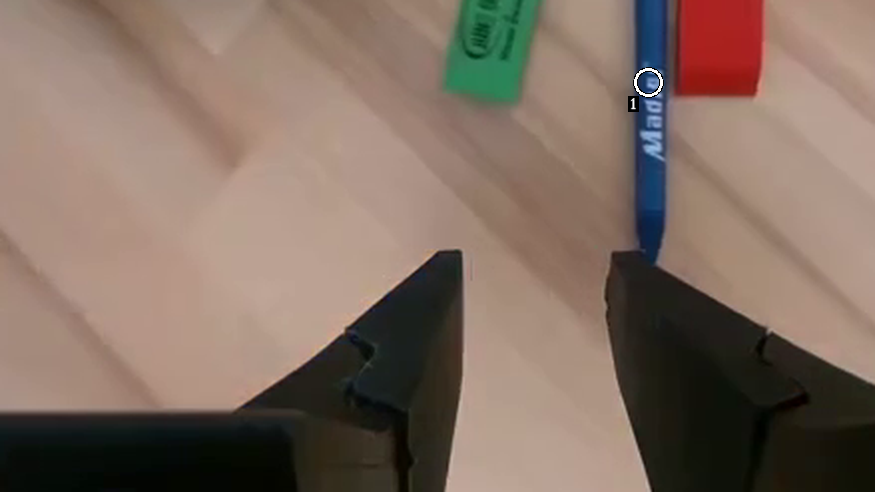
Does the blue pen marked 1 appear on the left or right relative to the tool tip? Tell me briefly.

For the blue pen marked 1, it's right.

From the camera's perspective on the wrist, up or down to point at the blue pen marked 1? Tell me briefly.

Nudge it up.

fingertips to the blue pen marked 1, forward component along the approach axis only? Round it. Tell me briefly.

Something like 0.06 metres.

